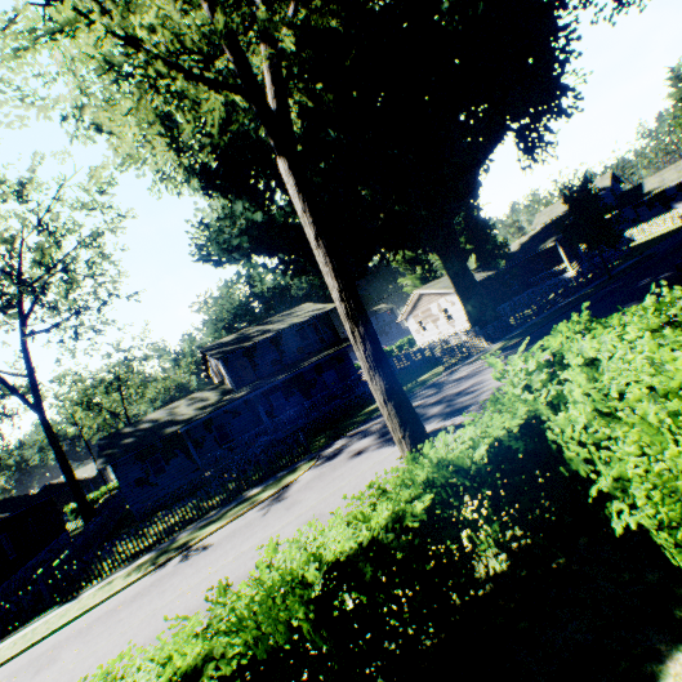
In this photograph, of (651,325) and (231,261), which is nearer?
(651,325)

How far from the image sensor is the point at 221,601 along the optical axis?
482cm

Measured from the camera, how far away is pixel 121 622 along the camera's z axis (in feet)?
39.5

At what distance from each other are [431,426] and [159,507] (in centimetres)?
2282

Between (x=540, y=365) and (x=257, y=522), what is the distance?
12.8m

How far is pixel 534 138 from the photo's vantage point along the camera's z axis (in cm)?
3361

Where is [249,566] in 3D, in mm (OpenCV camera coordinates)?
(-2526, 6236, 11382)

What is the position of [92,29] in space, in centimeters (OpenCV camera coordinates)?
(-509, -637, 843)

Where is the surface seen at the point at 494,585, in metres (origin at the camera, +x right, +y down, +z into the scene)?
(2.09, 3.34, 5.63)

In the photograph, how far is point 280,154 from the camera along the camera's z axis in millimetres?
9854

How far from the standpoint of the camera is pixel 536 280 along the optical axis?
147ft

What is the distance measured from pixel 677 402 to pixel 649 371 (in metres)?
0.35

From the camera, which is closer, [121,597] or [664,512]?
[664,512]

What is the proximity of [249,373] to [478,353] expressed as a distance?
18035 millimetres

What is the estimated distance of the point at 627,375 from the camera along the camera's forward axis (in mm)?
4040

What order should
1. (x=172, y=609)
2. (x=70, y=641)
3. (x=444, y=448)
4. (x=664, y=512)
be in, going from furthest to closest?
(x=70, y=641) > (x=172, y=609) > (x=444, y=448) > (x=664, y=512)

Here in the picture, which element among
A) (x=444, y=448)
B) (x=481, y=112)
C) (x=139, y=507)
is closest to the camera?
(x=444, y=448)

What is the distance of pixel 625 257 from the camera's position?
4032 cm

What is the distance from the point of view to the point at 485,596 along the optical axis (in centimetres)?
502

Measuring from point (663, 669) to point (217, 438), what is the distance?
3068 centimetres

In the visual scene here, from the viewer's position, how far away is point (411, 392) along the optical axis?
25493 millimetres

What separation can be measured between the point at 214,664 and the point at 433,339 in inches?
1796

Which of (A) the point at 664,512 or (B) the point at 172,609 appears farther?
(B) the point at 172,609
